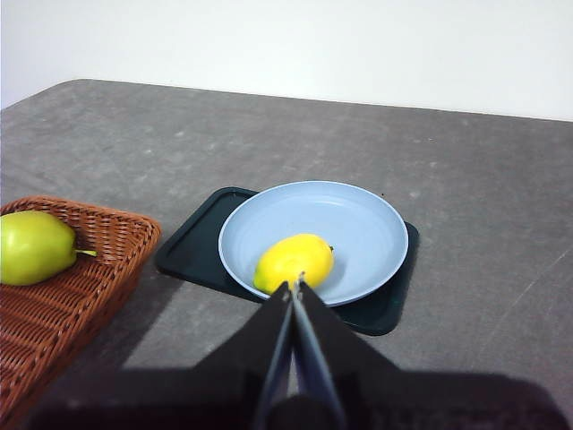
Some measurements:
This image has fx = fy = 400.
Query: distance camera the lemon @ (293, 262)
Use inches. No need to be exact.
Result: 14 inches
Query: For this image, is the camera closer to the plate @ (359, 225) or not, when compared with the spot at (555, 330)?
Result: no
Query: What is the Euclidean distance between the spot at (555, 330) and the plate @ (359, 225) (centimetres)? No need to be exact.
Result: 21 centimetres
